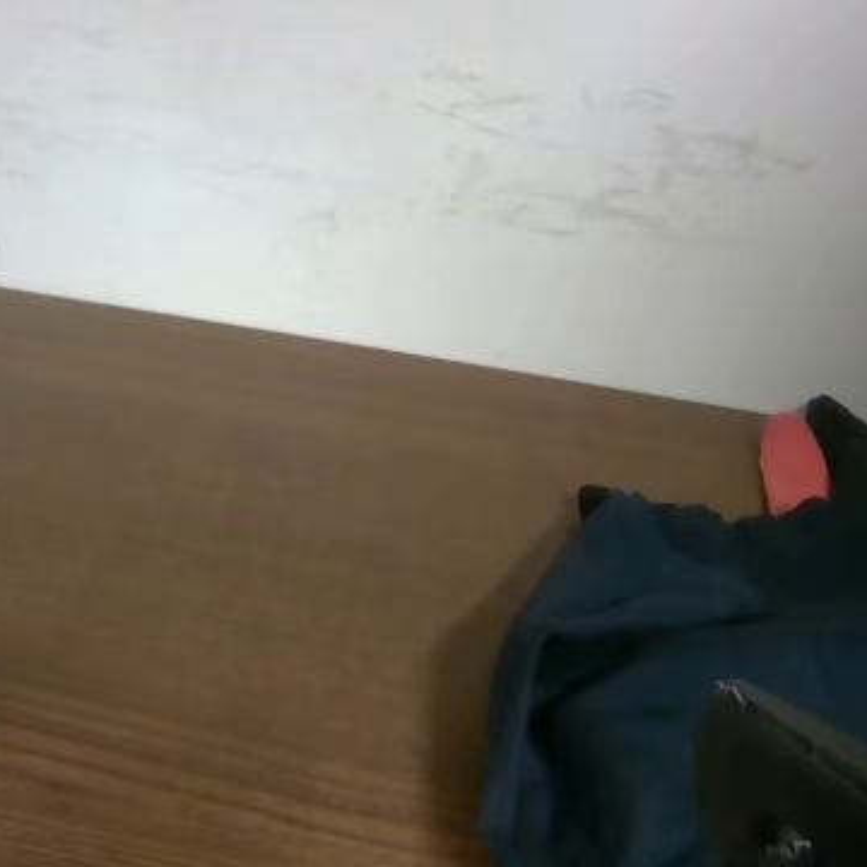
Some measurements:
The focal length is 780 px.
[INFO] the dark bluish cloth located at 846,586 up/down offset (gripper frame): down: 16.3 centimeters
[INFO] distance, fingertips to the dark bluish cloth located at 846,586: 39.9 centimeters
